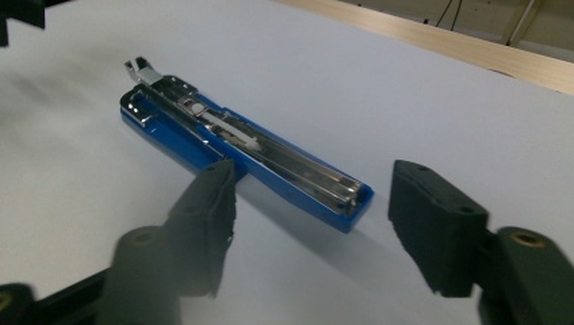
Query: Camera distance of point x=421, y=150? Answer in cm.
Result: 20.3 centimetres.
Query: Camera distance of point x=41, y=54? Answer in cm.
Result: 33.1 centimetres.
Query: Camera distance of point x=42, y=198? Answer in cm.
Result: 19.4 centimetres.
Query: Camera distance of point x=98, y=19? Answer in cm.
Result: 39.2 centimetres.
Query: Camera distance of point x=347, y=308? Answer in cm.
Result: 13.9 centimetres.
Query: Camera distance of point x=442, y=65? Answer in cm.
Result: 27.3 centimetres.
